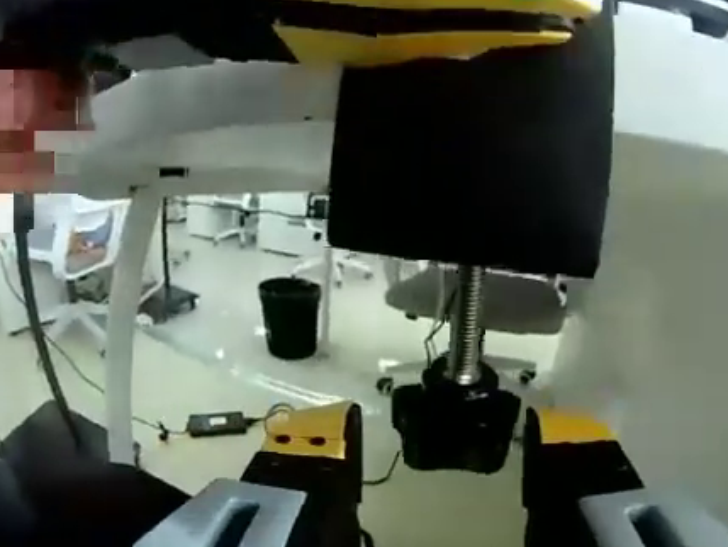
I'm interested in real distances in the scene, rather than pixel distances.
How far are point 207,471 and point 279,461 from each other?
0.88 m

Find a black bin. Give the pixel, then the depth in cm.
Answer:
(292, 318), 132.7 cm

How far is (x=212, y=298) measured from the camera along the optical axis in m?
1.85

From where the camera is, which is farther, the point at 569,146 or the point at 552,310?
the point at 552,310

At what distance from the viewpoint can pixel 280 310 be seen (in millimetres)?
1316

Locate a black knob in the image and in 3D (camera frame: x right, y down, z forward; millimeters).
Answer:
(457, 423), at (23, 40, 87)

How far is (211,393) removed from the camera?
41.78 inches

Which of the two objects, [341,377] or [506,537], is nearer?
[506,537]

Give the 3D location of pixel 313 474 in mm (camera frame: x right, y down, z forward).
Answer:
(-14, 45, 72)

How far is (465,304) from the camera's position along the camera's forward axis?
0.08m

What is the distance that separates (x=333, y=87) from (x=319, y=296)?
1321 millimetres

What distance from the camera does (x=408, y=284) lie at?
925mm

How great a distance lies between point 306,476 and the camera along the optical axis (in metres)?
0.07

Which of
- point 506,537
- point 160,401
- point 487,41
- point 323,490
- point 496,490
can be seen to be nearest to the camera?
point 487,41

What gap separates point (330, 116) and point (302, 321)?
4.329 feet

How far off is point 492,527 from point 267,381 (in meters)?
0.84

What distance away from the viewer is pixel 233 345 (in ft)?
4.57

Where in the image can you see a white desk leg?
[134,284]

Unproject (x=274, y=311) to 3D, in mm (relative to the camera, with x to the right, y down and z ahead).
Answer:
(-343, 147, 1329)

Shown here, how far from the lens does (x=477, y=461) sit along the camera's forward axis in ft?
0.28

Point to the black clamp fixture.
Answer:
[465,158]
